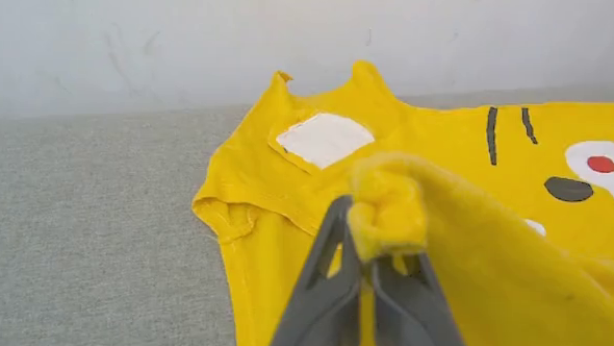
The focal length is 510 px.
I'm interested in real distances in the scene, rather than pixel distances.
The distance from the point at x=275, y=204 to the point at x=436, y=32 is 35 cm.
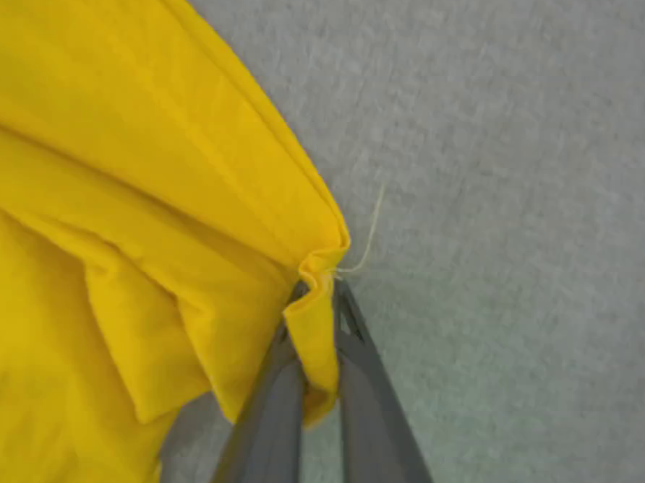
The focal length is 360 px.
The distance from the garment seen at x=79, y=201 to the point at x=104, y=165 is 1 cm.
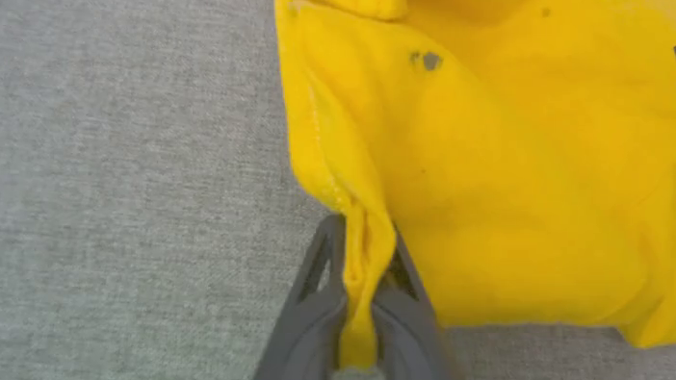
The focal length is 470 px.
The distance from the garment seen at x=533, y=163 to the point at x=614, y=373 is 6 cm.
